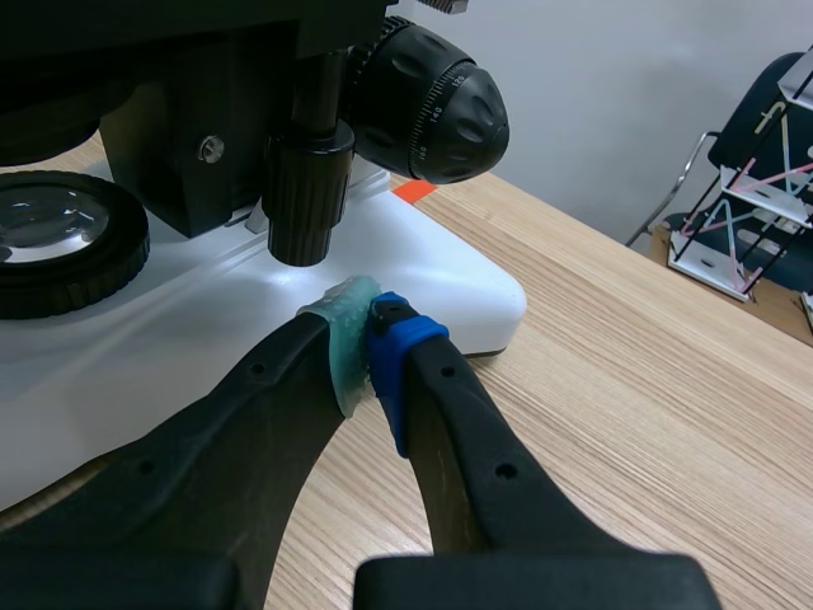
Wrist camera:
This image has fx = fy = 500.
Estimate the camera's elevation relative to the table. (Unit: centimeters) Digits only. 20.5
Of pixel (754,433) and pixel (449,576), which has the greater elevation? pixel (449,576)
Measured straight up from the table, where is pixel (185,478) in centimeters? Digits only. 13.7
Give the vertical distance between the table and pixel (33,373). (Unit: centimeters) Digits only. 6.5
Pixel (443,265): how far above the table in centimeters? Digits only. 5.1
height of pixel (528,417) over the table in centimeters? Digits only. 0.0
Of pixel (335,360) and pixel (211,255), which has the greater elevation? pixel (335,360)
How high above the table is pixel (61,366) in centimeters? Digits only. 6.4
